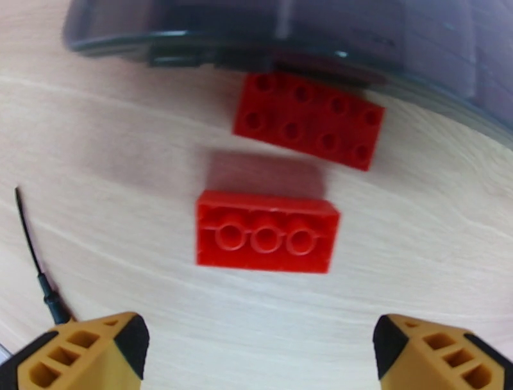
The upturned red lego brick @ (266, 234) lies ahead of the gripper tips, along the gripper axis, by 4.5 cm.
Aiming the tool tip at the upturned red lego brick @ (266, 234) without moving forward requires 0.2 cm to the right and 1.4 cm up.
